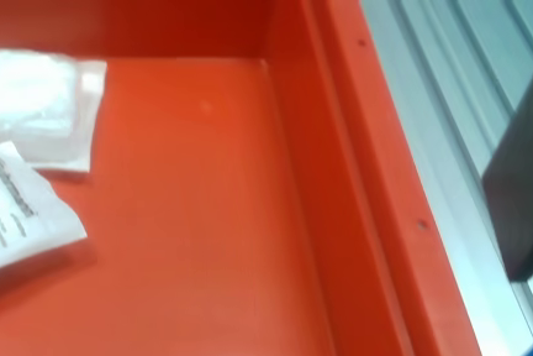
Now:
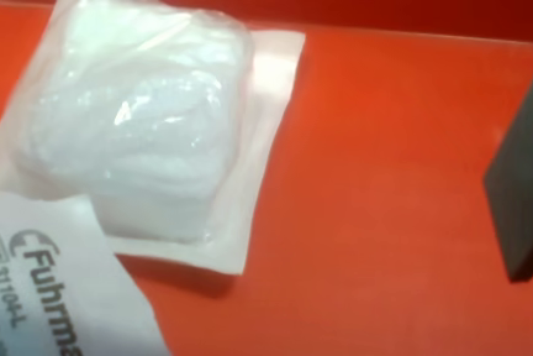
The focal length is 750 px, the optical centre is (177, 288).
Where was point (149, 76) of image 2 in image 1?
[34, 85]
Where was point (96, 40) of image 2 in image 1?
[6, 70]
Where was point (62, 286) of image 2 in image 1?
[9, 175]
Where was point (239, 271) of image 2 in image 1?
[87, 170]
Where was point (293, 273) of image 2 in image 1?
[112, 172]
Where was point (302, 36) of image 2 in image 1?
[105, 63]
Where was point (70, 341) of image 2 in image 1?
[17, 195]
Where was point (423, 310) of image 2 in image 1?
[171, 182]
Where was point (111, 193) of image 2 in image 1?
[23, 139]
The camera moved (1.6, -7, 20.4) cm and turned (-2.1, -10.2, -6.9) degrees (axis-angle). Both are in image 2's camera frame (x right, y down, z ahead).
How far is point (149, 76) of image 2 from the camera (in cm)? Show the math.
In image 1: (34, 85)
Lens distortion: small
Corrected for the turn = (34, 85) rotated by (2.1, 10.2, 6.9) degrees = (195, 51)
Shift in x = 195 - 149 = 46 px
Pixels from centre = 195 - 177 = 18 px
Depth = (focal length * move right - pixels from centre * move ahead) / shift = (750 * 1.6 - 18 * 20.4) / 46 = (1200 - 367.2) / 46 = 832.8 / 46 = 18.1 cm
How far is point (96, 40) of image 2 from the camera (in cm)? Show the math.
In image 1: (6, 70)
Lens distortion: small
Corrected for the turn = (6, 70) rotated by (2.1, 10.2, 6.9) degrees = (169, 34)
Shift in x = 169 - 96 = 73 px
Pixels from centre = 169 - 177 = -8 px
Depth = (focal length * move right - pixels from centre * move ahead) / shift = (750 * 1.6 - (-8) * 20.4) / 73 = (1200 - (-163.2)) / 73 = 1363.2 / 73 = 18.7 cm
